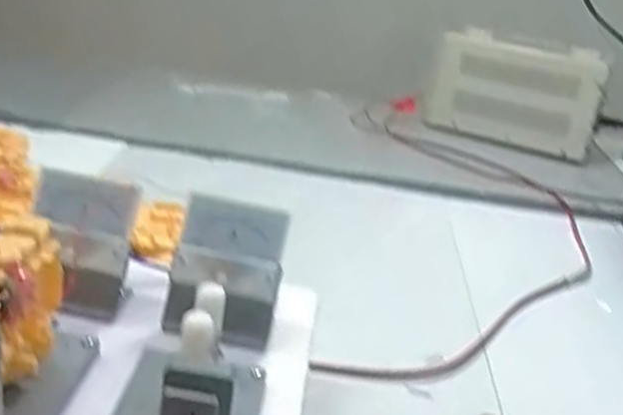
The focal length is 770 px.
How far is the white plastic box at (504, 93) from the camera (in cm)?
111.6
